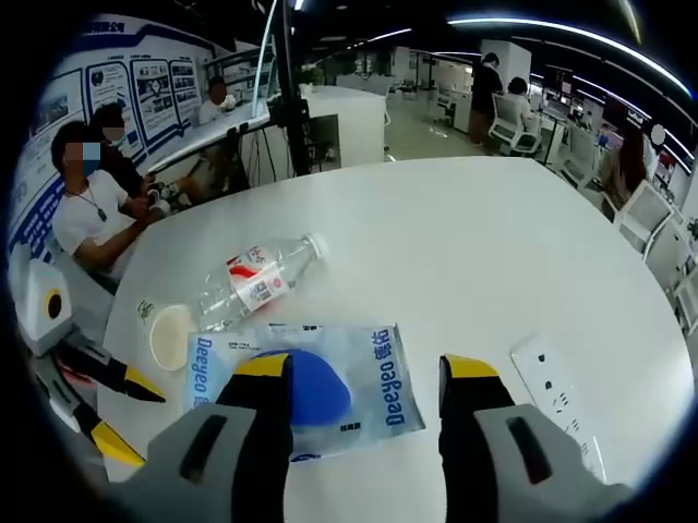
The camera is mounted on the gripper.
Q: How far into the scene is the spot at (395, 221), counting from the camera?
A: 33.5 centimetres
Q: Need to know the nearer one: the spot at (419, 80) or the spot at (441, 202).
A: The spot at (441, 202)
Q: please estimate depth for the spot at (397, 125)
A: 328.5 centimetres
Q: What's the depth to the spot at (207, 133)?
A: 33.1 centimetres
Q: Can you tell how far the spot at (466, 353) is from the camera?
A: 19.1 centimetres
